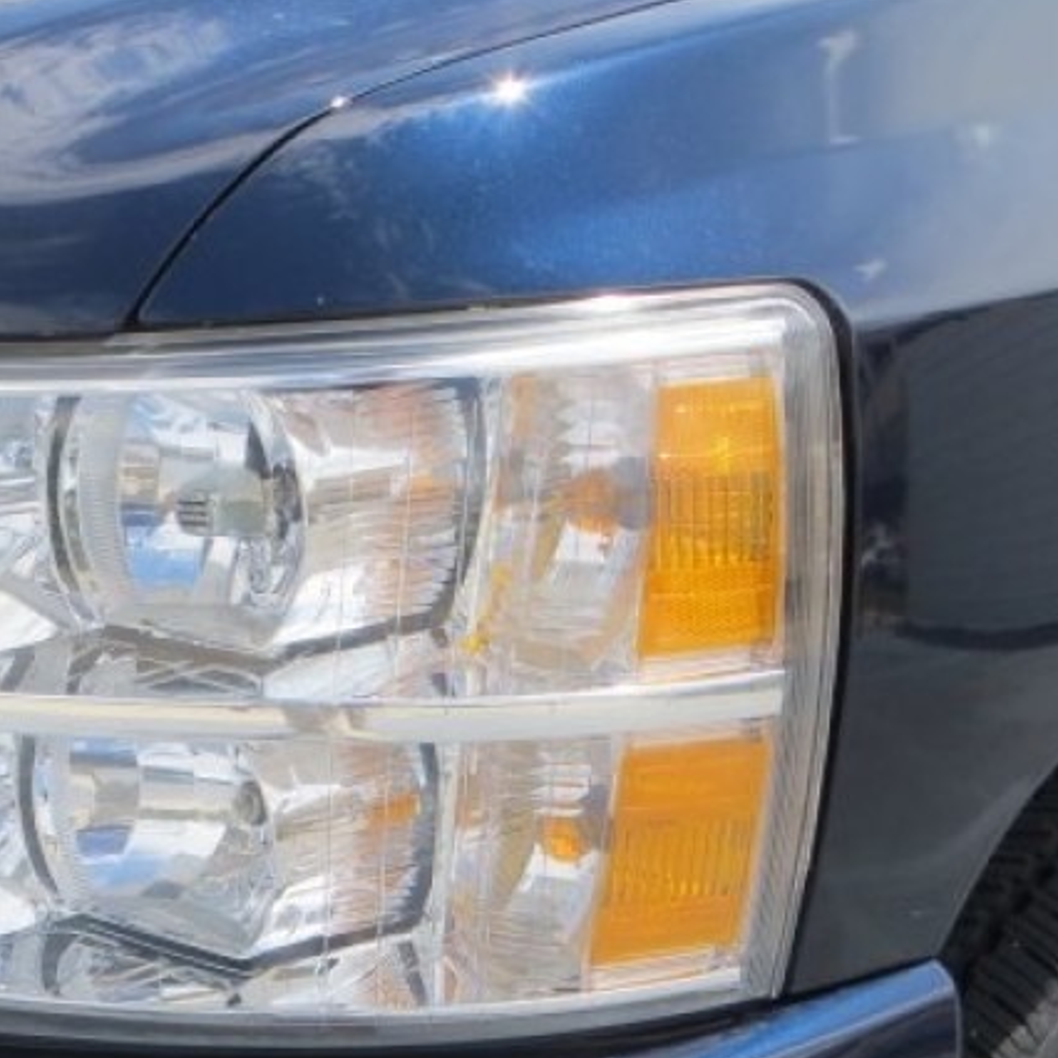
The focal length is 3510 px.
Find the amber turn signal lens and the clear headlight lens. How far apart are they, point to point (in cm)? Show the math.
Amber turn signal lens: at (714, 520), depth ≈ 161.4 cm
Clear headlight lens: at (343, 674), depth ≈ 162.9 cm
Offset across the image ≈ 18.3 cm
Depth offset = 162.9 − 161.4 = 1.5 cm
Straight-line distance = √(offset across the image² + depth offset²) = √(18.3² + 1.5²) = 18.4 cm
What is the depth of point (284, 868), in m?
1.660
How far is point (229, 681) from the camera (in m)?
1.643
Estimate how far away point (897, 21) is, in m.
1.654
